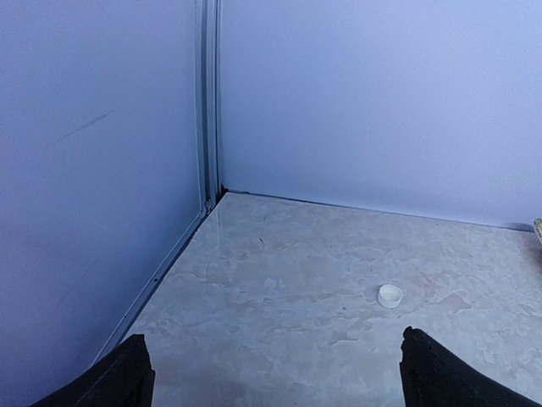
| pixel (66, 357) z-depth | 203 mm |
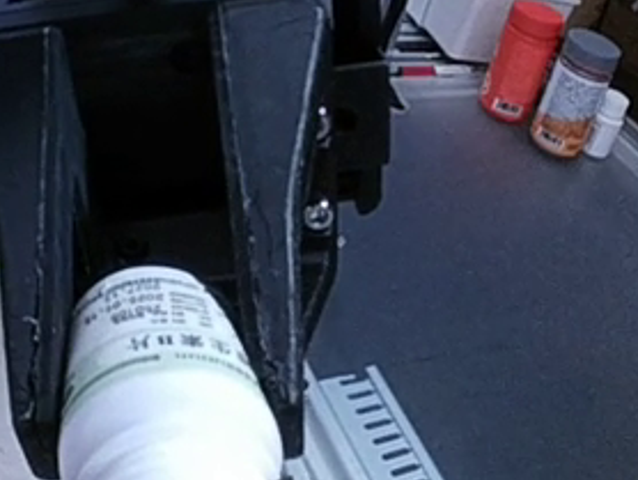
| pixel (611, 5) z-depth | 3028 mm |
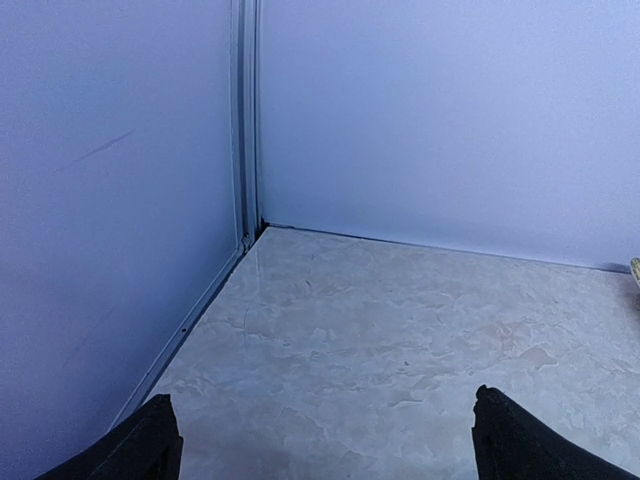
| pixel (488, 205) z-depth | 457 mm |
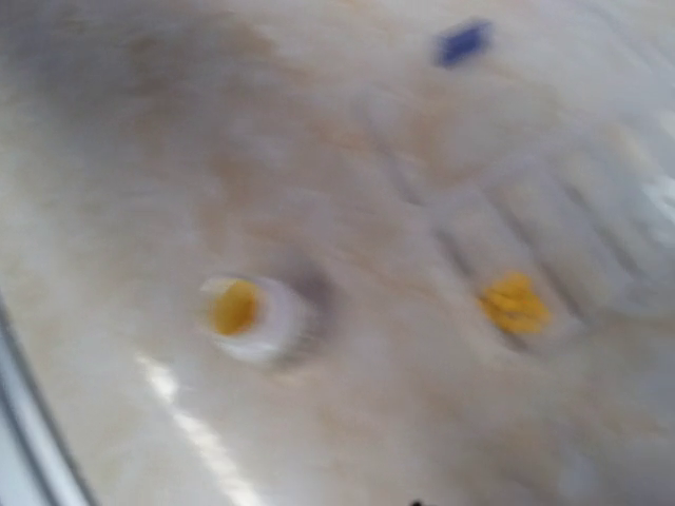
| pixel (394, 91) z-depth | 240 mm |
